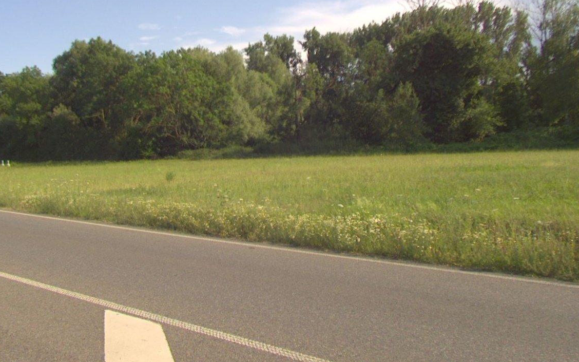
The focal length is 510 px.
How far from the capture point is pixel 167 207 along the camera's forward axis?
11909mm

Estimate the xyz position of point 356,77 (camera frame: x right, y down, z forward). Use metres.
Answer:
(7.87, -12.07, 62.44)

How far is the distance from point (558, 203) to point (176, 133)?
57.5 m

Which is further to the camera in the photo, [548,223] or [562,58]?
[562,58]

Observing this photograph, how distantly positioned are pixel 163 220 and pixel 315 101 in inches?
1700

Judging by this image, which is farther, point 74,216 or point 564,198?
point 74,216

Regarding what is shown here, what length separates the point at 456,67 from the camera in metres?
51.2

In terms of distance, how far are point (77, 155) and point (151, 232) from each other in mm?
68244

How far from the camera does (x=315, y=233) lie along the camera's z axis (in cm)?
890

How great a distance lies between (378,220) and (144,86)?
54.3 metres

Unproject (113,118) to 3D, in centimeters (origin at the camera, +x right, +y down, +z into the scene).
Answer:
(-2445, -839, 6856)

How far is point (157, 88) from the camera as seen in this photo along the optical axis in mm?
59720

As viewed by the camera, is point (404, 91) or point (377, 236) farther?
point (404, 91)

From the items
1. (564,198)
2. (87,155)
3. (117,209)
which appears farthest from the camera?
(87,155)

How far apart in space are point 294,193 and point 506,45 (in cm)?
6061

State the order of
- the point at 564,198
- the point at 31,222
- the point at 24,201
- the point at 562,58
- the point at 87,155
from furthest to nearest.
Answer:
the point at 87,155, the point at 562,58, the point at 24,201, the point at 31,222, the point at 564,198

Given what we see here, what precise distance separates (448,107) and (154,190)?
133ft

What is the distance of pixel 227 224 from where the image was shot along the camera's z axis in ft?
32.7

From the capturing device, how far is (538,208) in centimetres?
921

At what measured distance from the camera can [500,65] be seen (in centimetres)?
5205

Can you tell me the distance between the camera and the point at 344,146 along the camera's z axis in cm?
5034

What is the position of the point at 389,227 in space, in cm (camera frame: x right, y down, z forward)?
(164, 75, 889)

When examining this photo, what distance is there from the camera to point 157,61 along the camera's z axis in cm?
6012
